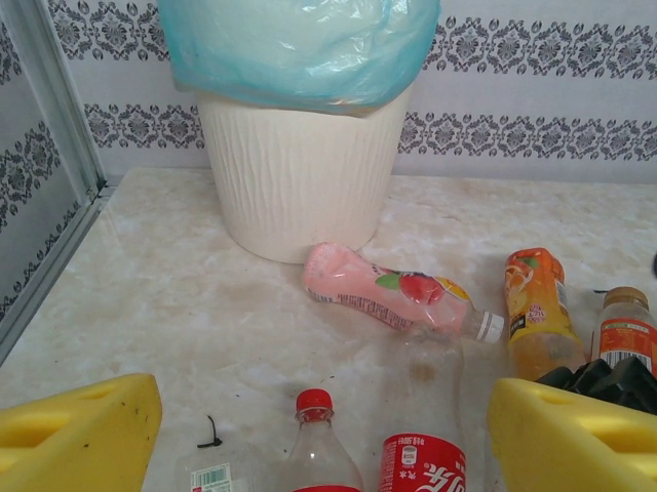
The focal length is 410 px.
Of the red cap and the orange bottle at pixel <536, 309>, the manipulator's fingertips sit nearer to the red cap.
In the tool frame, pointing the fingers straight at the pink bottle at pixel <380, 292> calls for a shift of 56 mm to the right and 145 mm down.
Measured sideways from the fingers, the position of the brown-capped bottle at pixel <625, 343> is 278 mm to the right.
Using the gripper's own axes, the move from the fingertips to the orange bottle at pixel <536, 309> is 209 mm to the right, 155 mm down and 263 mm forward.
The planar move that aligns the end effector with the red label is 69 mm to the right and 184 mm down.
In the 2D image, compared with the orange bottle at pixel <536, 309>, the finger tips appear lower.
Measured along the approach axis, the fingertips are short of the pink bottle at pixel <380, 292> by 277 mm.
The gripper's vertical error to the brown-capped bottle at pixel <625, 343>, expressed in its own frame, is 168 mm down.
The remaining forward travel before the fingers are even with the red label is 117 mm.
